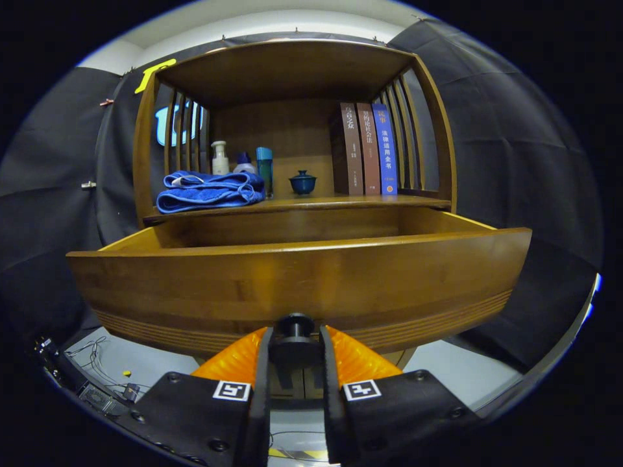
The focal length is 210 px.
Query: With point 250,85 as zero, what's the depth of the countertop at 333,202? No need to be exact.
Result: Around -12 centimetres
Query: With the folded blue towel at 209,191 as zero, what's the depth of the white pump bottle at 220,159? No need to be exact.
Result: Around 16 centimetres
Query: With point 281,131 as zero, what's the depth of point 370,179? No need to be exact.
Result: Around -11 centimetres
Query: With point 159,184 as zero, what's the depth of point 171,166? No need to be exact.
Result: Around -45 centimetres
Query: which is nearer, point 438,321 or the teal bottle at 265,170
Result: Point 438,321
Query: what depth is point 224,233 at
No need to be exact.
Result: Around 43 centimetres
